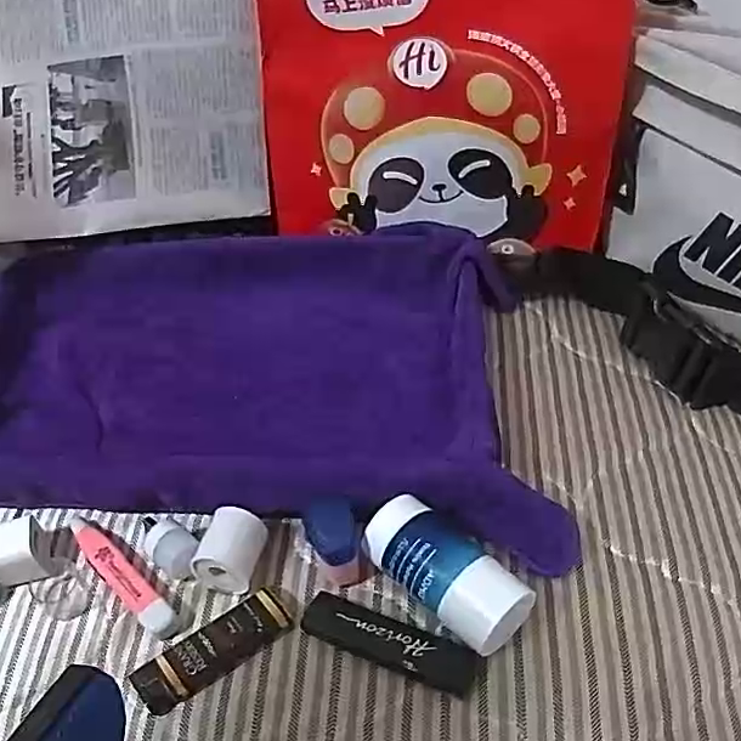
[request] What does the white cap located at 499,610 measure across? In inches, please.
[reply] 1.3 in
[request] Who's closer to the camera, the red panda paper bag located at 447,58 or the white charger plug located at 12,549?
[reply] The white charger plug
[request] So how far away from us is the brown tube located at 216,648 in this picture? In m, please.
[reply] 0.309 m
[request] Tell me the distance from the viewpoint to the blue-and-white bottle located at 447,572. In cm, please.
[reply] 31.1 cm
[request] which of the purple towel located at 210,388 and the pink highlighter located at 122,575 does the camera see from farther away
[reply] The purple towel
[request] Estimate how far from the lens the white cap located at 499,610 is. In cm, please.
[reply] 30.0 cm
